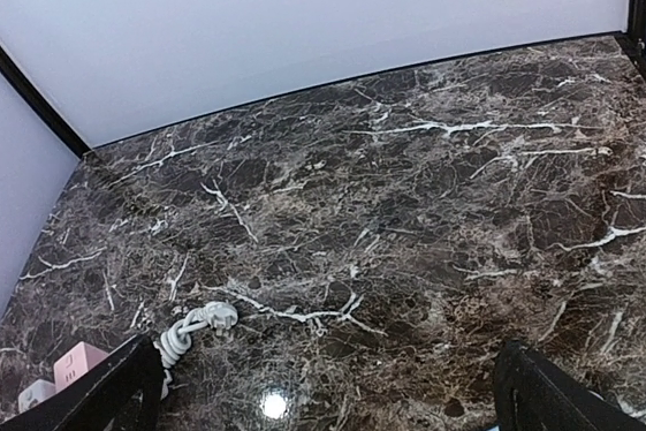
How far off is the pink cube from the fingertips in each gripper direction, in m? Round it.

Left by 0.25m, down by 0.22m, forward by 0.14m

